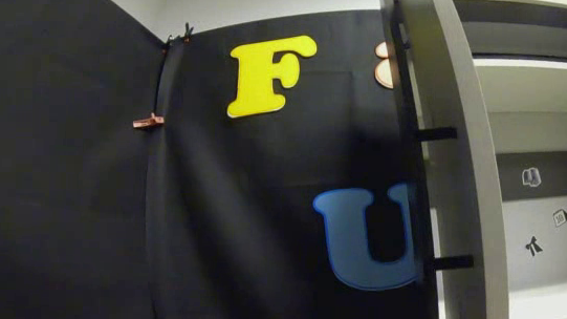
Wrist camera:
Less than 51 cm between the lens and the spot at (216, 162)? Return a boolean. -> false
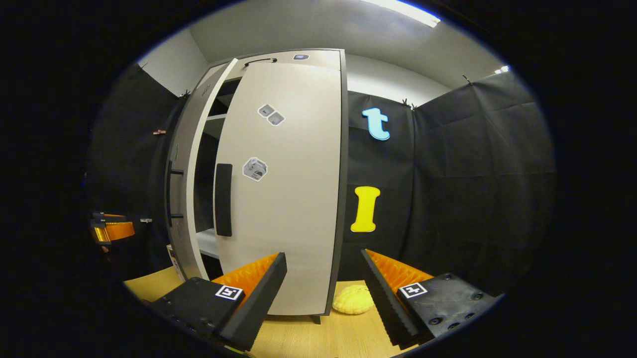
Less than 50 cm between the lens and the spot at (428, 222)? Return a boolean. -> false
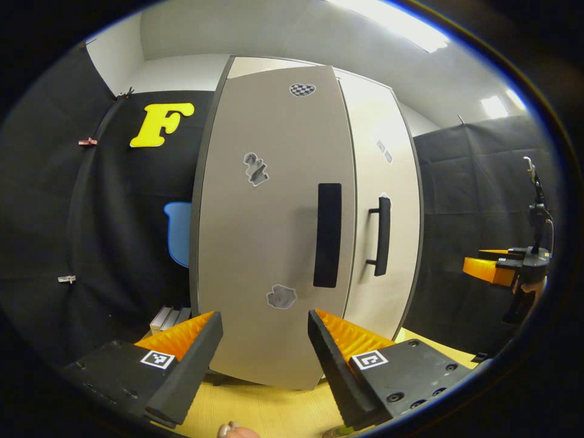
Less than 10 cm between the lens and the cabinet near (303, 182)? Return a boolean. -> false
